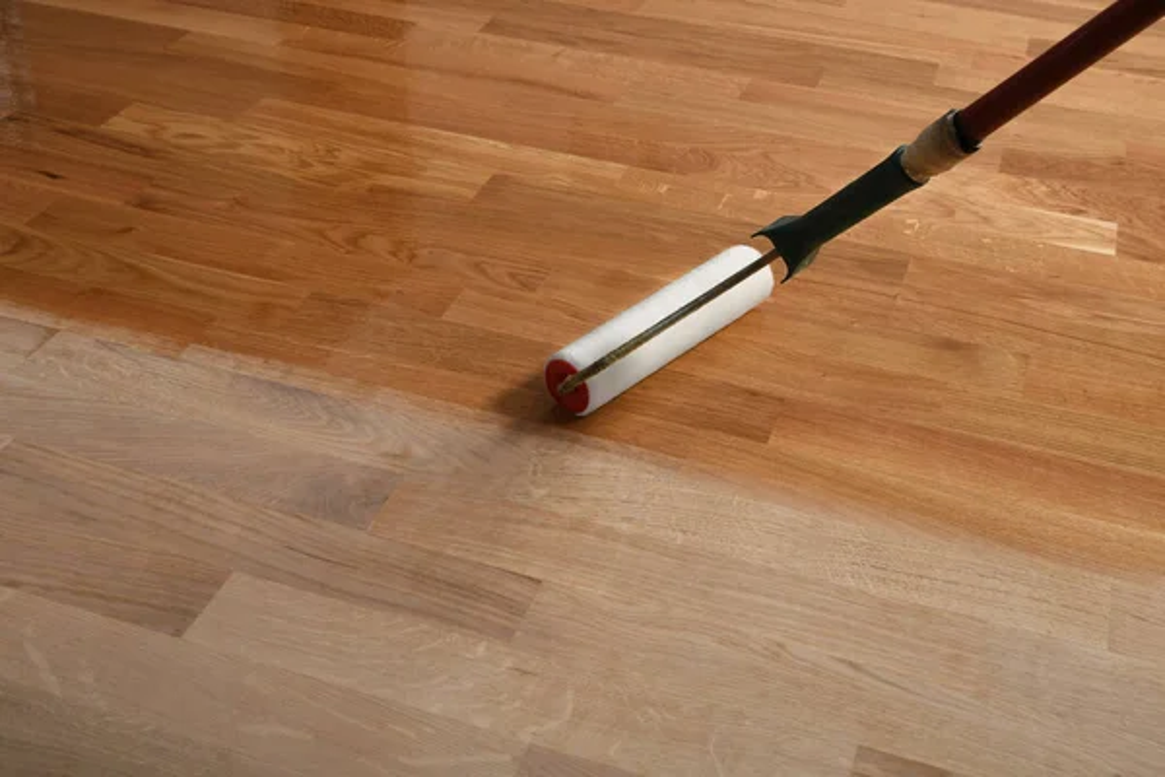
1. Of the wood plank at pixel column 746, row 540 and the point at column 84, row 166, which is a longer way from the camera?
point at column 84, row 166
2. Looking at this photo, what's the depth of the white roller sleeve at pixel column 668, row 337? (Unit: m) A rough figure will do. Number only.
1.8
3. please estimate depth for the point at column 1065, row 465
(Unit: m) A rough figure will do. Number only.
1.8
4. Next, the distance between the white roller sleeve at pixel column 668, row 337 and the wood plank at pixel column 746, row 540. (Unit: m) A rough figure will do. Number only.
0.2
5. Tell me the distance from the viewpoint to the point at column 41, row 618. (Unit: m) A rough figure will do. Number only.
1.6
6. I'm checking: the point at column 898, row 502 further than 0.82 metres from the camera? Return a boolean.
True
